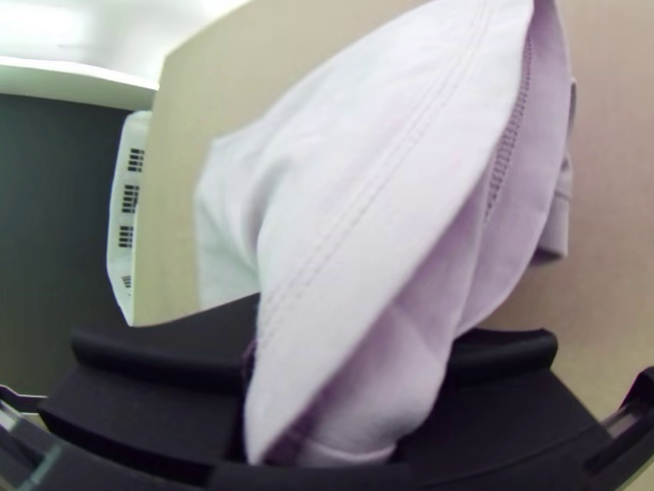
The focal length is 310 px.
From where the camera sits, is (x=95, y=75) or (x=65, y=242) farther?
(x=65, y=242)

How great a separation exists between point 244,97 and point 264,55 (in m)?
0.05

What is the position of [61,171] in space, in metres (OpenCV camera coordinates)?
(-1.246, -0.302, 1.037)

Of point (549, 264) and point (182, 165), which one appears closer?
point (549, 264)

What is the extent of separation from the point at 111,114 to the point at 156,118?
1010 millimetres

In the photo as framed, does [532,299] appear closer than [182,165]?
Yes

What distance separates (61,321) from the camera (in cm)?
109.6

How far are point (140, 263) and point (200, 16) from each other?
511 millimetres

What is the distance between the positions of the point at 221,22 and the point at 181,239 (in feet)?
1.07

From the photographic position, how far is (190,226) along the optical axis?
1.266ft

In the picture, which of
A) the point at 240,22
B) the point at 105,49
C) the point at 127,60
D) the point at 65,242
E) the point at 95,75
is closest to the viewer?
the point at 240,22

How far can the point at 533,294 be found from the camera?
13.5cm

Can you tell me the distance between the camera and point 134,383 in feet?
0.13

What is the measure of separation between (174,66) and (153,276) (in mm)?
403

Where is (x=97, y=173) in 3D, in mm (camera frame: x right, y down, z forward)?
(-1109, -315, 1181)

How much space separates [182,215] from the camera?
16.05 inches

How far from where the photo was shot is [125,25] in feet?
1.39

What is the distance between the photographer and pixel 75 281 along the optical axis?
1153 mm

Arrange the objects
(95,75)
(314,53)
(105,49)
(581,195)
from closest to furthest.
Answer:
(581,195) < (314,53) < (105,49) < (95,75)

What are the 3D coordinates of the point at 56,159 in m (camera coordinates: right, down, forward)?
(-1.261, -0.354, 1.004)

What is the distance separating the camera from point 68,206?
43.31 inches

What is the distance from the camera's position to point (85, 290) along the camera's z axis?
119.7 cm

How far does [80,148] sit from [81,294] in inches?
27.97
